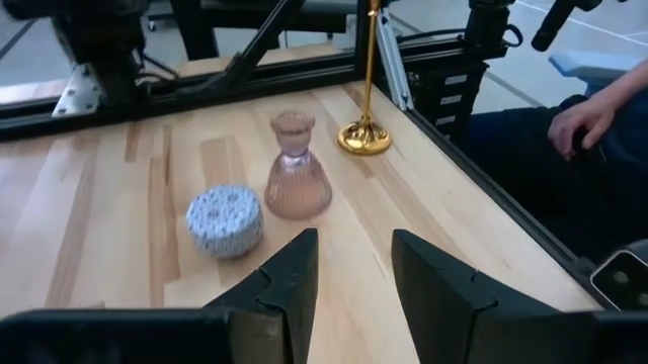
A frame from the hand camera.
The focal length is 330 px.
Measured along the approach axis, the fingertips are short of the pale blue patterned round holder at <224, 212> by 0.15 meters.
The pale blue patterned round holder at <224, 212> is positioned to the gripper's left.
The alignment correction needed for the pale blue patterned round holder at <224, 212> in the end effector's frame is 0.10 meters left and 0.06 meters down.
